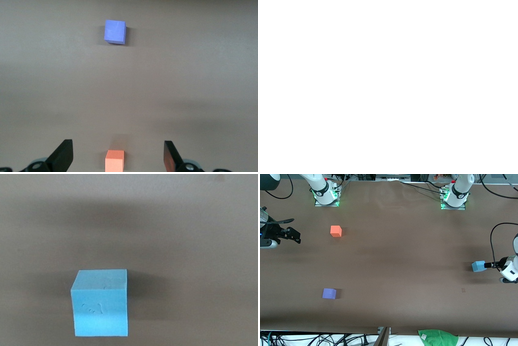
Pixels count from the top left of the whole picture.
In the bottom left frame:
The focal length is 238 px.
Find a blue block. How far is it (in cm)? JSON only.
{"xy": [101, 303], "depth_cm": 24.3}
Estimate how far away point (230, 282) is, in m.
0.30
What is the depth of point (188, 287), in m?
0.31
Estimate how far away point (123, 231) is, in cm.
28.5
